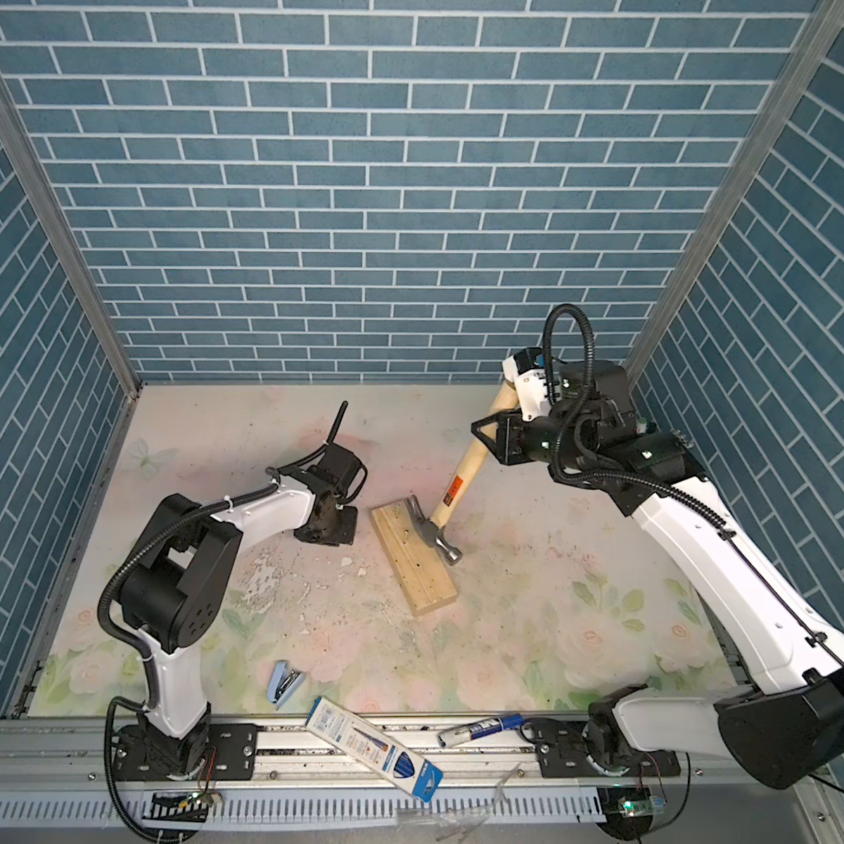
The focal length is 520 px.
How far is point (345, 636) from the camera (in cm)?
86.2
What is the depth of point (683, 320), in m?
1.074
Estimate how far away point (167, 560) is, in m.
0.554
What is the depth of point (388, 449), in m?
1.125
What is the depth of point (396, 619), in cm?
88.1
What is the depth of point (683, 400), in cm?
105.7
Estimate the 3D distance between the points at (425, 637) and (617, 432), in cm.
49.0
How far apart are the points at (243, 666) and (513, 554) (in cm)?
51.2
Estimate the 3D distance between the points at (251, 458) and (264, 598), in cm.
31.3
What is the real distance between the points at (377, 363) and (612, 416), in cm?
73.6
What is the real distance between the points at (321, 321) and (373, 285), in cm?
14.7
